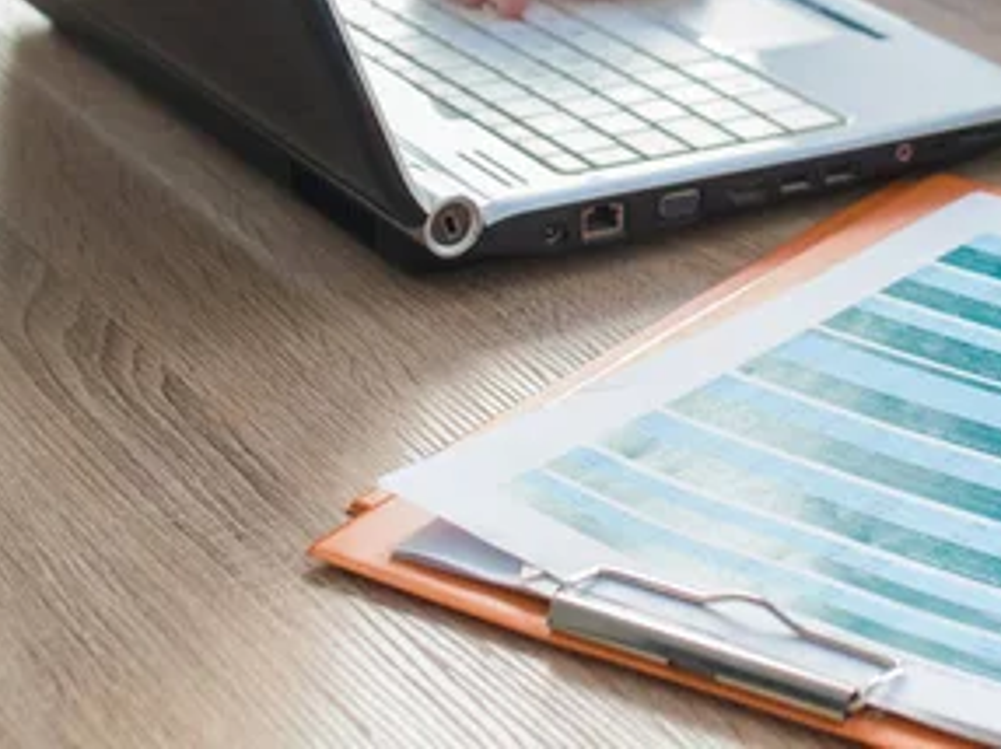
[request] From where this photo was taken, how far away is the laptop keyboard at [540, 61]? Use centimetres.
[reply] Relative to the camera, the laptop keyboard at [540, 61] sits at a depth of 128.5 cm.
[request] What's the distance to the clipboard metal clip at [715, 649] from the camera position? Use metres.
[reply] Measured from the camera, the clipboard metal clip at [715, 649] is 0.970 m away.
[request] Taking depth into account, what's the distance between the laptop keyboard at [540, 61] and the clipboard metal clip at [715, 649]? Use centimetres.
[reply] The clipboard metal clip at [715, 649] lies at a distance from the laptop keyboard at [540, 61] of about 35.3 cm.
